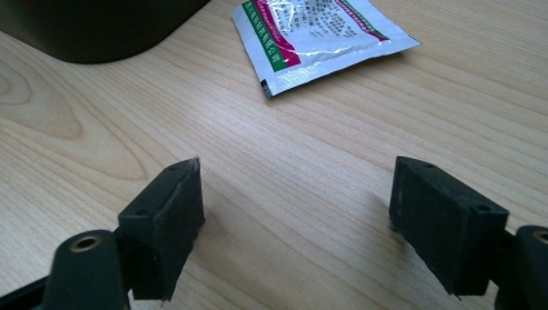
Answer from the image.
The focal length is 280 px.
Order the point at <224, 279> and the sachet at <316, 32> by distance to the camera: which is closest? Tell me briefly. Pretty sure it's the point at <224, 279>.
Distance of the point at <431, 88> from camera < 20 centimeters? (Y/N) Y
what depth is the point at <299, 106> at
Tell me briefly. I'd estimate 13.1 centimeters.
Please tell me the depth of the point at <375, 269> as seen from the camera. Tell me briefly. 9.6 centimeters or so.
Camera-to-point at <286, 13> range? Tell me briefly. Roughly 15.3 centimeters.
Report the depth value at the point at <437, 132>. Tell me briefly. It's 12.4 centimeters away.
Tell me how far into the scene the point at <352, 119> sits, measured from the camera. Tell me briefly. The depth is 12.7 centimeters.
